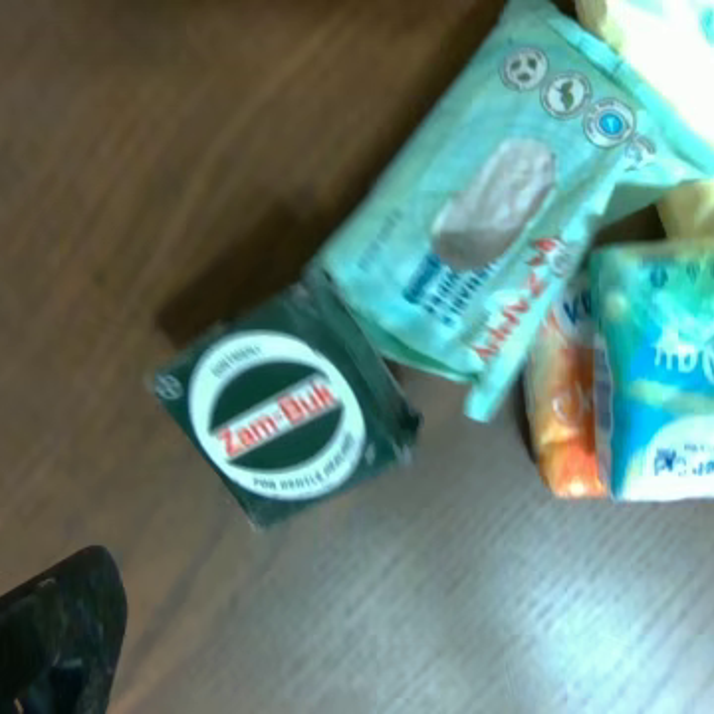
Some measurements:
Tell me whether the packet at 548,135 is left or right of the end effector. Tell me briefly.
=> The packet at 548,135 lies to the gripper's right.
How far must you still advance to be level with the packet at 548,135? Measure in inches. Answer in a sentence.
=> The forward distance from the fingertips along the approach axis to the packet at 548,135 is 5.5 inches.
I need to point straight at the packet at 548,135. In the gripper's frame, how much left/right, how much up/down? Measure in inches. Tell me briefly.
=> Move the gripper 1.4 inches right and 2.0 inches up.
